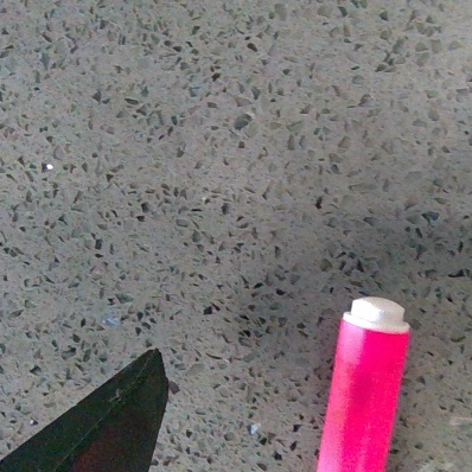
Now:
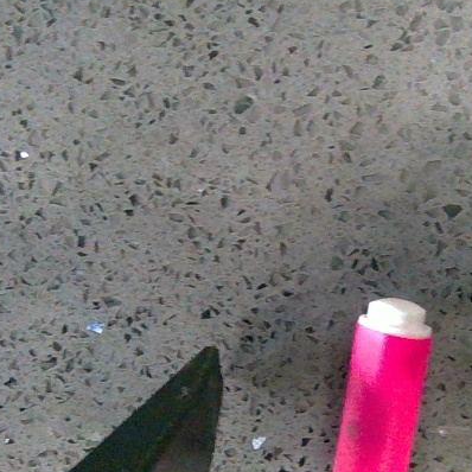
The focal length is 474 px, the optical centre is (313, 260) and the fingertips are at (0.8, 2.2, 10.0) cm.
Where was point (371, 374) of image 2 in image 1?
[353, 366]
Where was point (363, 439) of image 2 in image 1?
[344, 426]
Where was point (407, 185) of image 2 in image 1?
[390, 194]
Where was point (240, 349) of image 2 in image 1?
[238, 342]
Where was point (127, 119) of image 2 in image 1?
[139, 134]
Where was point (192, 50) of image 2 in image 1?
[197, 73]
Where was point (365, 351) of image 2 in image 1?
[348, 345]
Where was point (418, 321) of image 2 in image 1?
[395, 318]
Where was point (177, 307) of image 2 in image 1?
[182, 304]
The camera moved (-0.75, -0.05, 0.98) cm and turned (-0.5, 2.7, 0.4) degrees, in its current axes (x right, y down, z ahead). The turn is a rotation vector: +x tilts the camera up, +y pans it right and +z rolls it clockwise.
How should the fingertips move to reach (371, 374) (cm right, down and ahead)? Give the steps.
Same point in image 1: (353, 366)
Lens distortion: small
With the camera's turn undone = (353, 366) rotated by (0.5, -2.7, -0.4) degrees = (331, 361)
Shift in x = 331 − 371 = -40 px
Pixels from centre = 331 − 313 = 18 px
Depth = (focal length × move right − pixels from centre × move ahead) / shift = (474 × (-0.75) − 18 × 0.98) / (-40) = (-355.5 − 17.64) / (-40) = -373.14 / (-40) = 9.3 cm
Right of the camera = (x − centre x) × depth / focal length = (371 − 313) × 9.3 / 474 = 1.1 cm
Down from the camera = (y − centre y) × depth / focal length = (374 − 260) × 9.3 / 474 = 2.2 cm
Offset = (right, down, depth) − fingertips = (1.1, 2.2, 9.3) − (0.8, 2.2, 10.0) = (0.3, 0.0, -0.7) cm
Between the fingers? yes
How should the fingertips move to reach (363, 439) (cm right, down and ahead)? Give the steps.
Same point in image 1: (344, 426)
Lens distortion: small
With the camera's turn undone = (344, 426) rotated by (0.5, -2.7, -0.4) degrees = (323, 421)
Shift in x = 323 − 363 = -40 px
Pixels from centre = 323 − 313 = 10 px
Depth = (focal length × move right − pixels from centre × move ahead) / shift = (474 × (-0.75) − 10 × 0.98) / (-40) = (-355.5 − 9.8) / (-40) = -365.3 / (-40) = 9.1 cm
Right of the camera = (x − centre x) × depth / focal length = (363 − 313) × 9.1 / 474 = 1.0 cm
Down from the camera = (y − centre y) × depth / focal length = (439 − 260) × 9.1 / 474 = 3.4 cm
Offset = (right, down, depth) − fingertips = (1.0, 3.4, 9.1) − (0.8, 2.2, 10.0) = (0.2, 1.2, -0.9) cm
Between the fingers? yes
